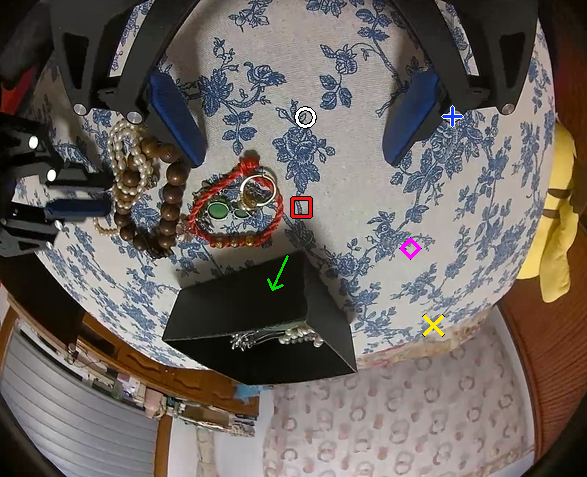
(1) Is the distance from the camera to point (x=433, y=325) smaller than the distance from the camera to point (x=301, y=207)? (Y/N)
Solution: N
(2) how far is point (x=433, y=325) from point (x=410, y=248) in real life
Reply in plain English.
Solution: The distance of point (x=410, y=248) from point (x=433, y=325) is about 6.9 in.
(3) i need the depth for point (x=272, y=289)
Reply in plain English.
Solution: From the look of it, point (x=272, y=289) is 5.5 in from the camera.
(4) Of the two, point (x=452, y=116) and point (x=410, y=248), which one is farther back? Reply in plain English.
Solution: Comparing how far point (x=452, y=116) and point (x=410, y=248) are from the camera, the farther is point (x=410, y=248).
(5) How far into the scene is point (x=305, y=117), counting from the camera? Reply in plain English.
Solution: Measured from the camera, point (x=305, y=117) is 4.1 in away.
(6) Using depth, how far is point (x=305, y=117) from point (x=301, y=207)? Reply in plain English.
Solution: Taking depth into account, point (x=305, y=117) and point (x=301, y=207) are 2.1 in apart.
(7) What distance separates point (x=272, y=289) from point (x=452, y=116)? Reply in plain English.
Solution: The distance of point (x=272, y=289) from point (x=452, y=116) is about 5.3 in.
